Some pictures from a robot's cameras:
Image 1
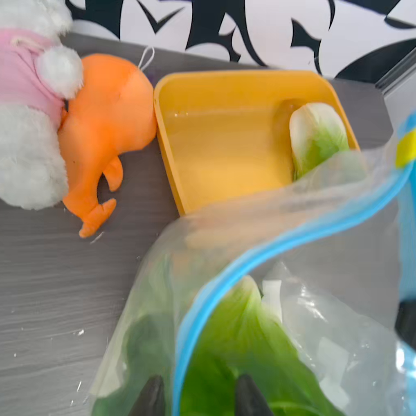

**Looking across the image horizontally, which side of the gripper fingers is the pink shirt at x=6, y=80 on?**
Left.

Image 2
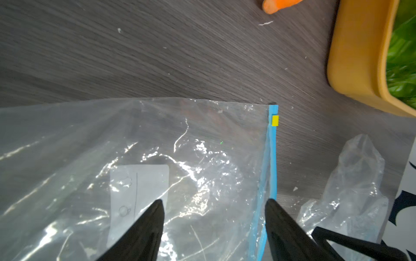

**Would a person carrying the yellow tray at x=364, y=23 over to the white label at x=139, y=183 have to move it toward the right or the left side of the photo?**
Left.

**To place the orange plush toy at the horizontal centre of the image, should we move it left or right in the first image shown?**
Right.

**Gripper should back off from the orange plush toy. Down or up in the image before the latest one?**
Down.

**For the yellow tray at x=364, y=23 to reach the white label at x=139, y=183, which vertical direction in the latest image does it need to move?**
Down.

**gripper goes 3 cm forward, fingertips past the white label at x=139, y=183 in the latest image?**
No.

